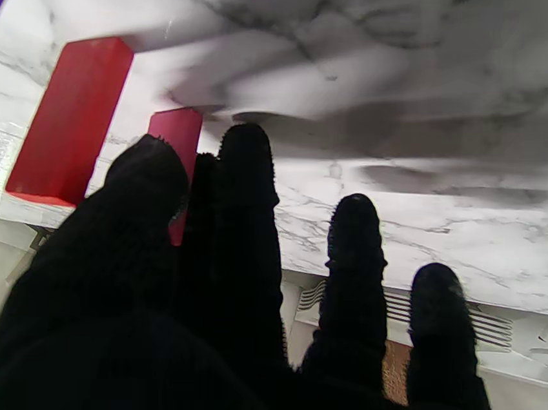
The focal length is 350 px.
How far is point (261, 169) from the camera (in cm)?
10.5
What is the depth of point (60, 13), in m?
0.082
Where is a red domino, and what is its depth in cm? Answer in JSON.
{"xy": [53, 169], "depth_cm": 7.7}
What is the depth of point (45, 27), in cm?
8.9
